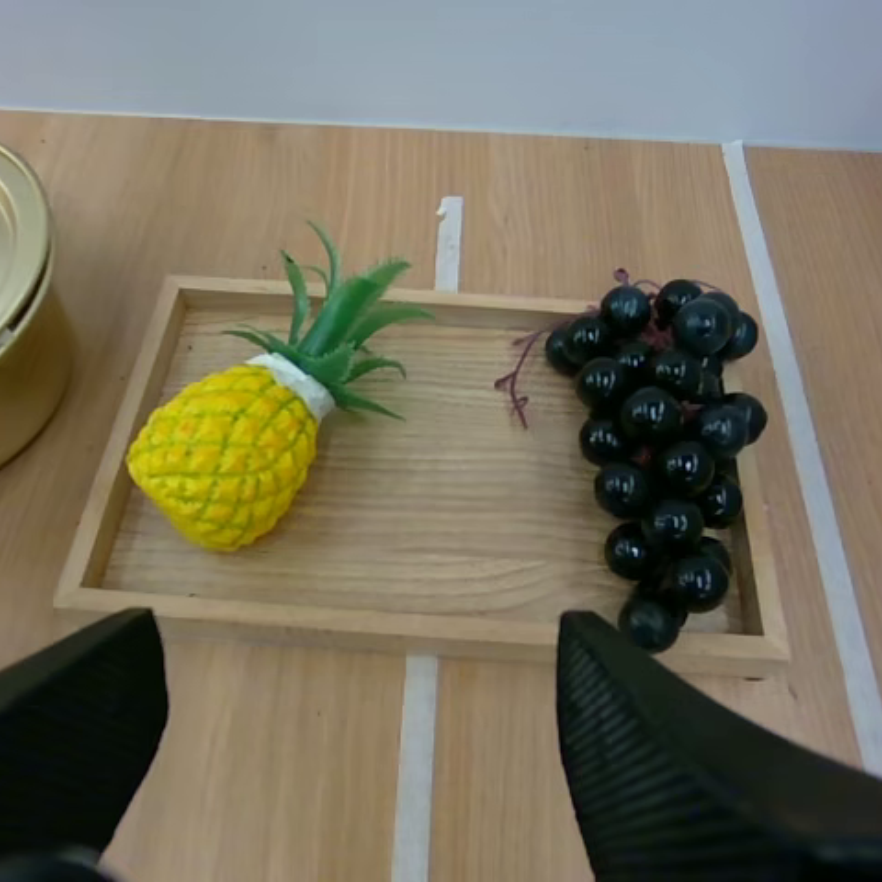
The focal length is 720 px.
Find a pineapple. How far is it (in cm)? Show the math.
Pixel: (221, 458)
Opposite edges: (180, 530), (397, 261)
Apparent size = √((397 - 180)² + (530 - 261)²) = 346 px
Real size ≈ 12.4 cm
Distance from the camera = focal length · real size / apparent size = 720 · 12.4 / 346 = 25.8 cm
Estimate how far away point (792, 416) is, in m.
0.32
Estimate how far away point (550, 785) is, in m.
0.25
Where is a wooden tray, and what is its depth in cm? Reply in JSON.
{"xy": [441, 531], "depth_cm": 28.6}
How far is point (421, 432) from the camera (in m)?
0.31
